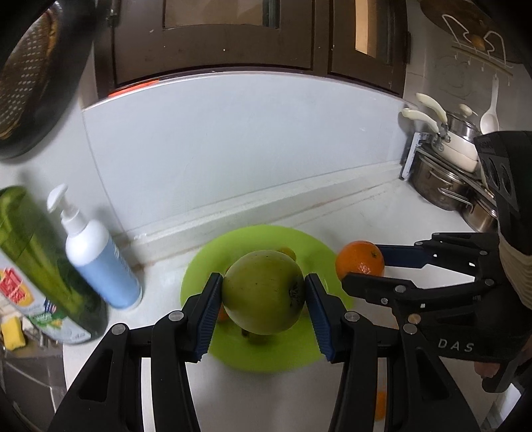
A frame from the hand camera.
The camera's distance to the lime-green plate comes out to 0.185 m.
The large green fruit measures 0.045 m across.
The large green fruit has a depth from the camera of 0.093 m.
